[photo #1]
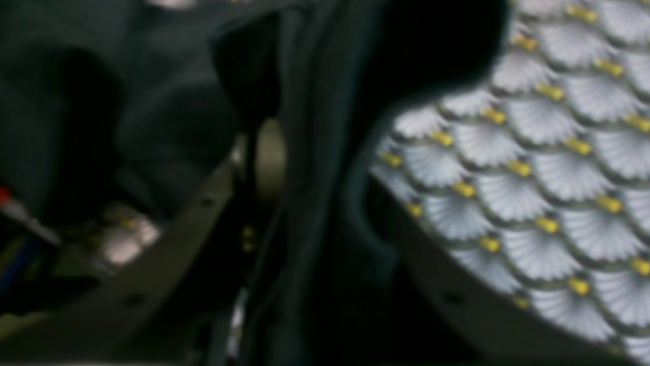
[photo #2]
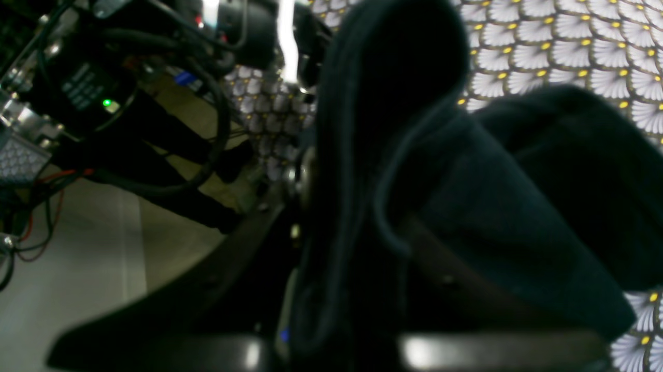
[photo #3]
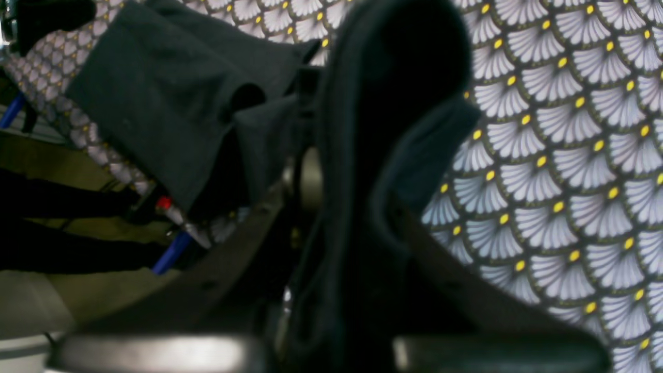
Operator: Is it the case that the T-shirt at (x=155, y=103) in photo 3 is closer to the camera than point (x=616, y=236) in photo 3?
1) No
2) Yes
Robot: 1
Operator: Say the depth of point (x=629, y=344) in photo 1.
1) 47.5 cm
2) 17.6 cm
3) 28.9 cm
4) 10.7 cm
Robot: 2
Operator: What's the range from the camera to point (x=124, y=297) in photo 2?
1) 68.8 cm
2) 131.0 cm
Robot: 2
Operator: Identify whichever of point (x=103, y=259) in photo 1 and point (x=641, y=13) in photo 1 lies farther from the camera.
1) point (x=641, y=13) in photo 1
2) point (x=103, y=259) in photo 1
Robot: 2
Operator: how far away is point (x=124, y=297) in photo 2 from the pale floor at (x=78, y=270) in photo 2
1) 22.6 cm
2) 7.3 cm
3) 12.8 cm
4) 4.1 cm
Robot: 1
